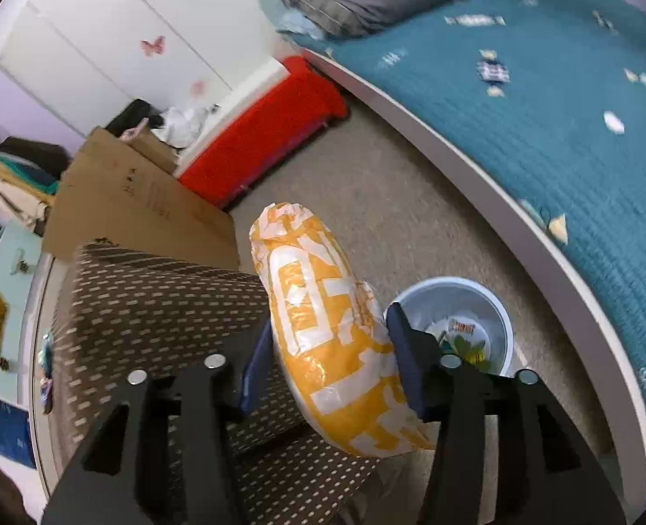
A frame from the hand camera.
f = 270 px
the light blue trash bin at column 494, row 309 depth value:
384 millimetres
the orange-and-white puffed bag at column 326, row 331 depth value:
91 millimetres
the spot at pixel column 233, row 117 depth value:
987 millimetres
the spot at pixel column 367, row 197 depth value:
932 millimetres
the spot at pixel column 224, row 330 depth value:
253 millimetres
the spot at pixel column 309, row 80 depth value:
921 millimetres
